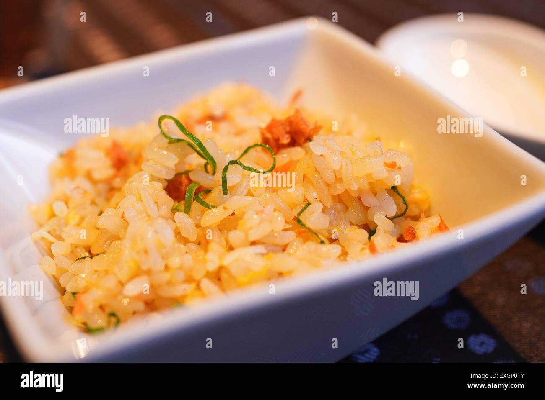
Query: Tell me the actual length of the fried rice. (in cm) Reply in plain English.
Result: The estimated length of the fried rice is 10.9 centimetres.
Query: Please give distance of the fried rice at (216, 211) from the green onion garnish at (190, 142). (in cm) Reply in plain English.
Result: Measured point to point, the fried rice at (216, 211) and the green onion garnish at (190, 142) are 2.6 centimetres apart.
